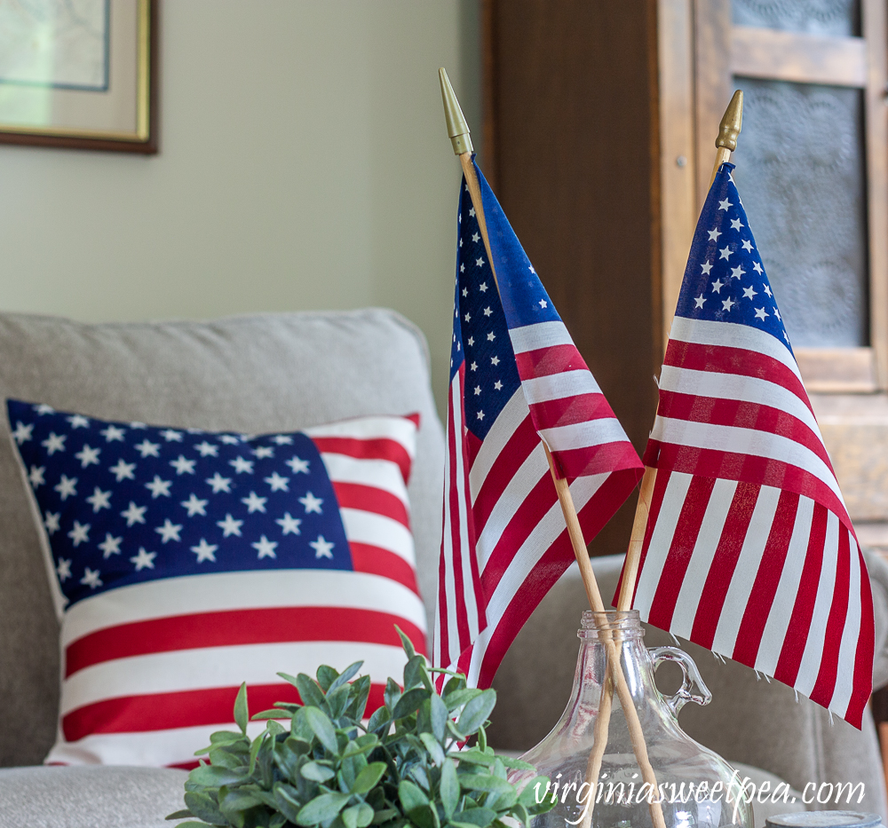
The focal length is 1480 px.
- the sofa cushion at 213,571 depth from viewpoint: 1438 mm
